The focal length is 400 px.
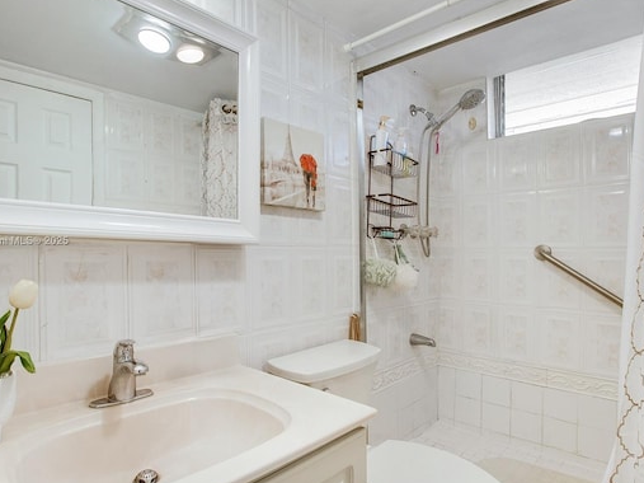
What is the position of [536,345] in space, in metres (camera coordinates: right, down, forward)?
(1.09, 0.53, 2.04)

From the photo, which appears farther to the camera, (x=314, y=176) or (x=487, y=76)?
(x=487, y=76)

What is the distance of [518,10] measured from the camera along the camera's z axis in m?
1.23

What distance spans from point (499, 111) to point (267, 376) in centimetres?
195

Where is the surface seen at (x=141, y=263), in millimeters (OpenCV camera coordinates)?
(-471, 58, 1021)

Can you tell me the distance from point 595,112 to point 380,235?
4.05ft

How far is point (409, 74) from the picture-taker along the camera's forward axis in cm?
213

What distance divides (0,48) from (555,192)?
2.19 metres

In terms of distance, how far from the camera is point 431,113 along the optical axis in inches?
88.3

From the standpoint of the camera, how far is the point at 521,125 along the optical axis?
7.14 feet

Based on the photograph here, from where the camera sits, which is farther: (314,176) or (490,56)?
(490,56)

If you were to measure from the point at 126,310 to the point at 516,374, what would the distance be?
194 centimetres

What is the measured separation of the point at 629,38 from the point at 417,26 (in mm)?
1036

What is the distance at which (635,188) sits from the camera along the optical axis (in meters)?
1.07

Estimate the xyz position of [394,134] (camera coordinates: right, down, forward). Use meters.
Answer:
(0.33, -0.49, 1.81)

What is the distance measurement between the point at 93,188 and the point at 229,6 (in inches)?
29.6

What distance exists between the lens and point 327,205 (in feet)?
5.22

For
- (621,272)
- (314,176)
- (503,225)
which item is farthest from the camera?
(503,225)

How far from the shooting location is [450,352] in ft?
7.55

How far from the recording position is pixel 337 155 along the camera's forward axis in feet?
5.39

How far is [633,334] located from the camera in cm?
103

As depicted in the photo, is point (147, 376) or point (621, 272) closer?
point (147, 376)

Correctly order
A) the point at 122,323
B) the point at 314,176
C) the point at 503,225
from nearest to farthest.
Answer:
1. the point at 122,323
2. the point at 314,176
3. the point at 503,225
